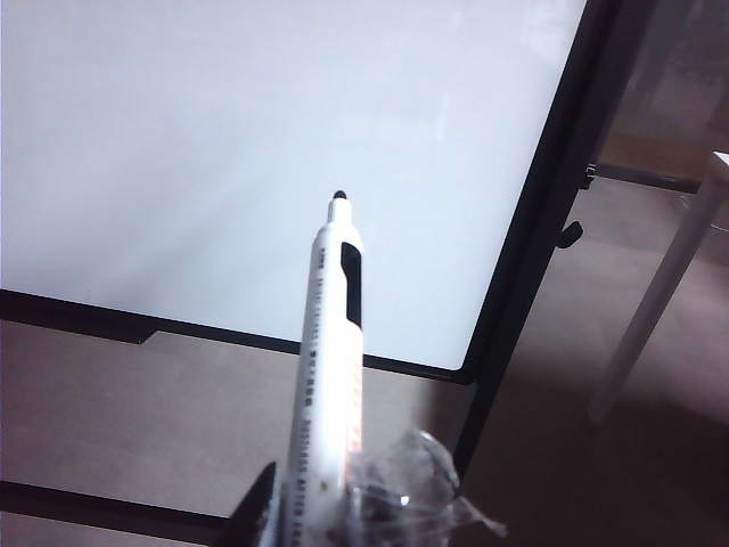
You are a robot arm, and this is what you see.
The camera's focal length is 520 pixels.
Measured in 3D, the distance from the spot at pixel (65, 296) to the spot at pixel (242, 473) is eighty centimetres.
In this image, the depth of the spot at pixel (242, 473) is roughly one hundred nineteen centimetres.
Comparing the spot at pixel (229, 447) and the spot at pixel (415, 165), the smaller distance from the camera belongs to the spot at pixel (415, 165).
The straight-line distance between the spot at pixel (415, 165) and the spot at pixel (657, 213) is two hundred seventy-four centimetres.
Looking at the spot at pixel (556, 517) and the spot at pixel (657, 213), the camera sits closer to the spot at pixel (556, 517).
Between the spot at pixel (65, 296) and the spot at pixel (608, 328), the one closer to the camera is the spot at pixel (65, 296).
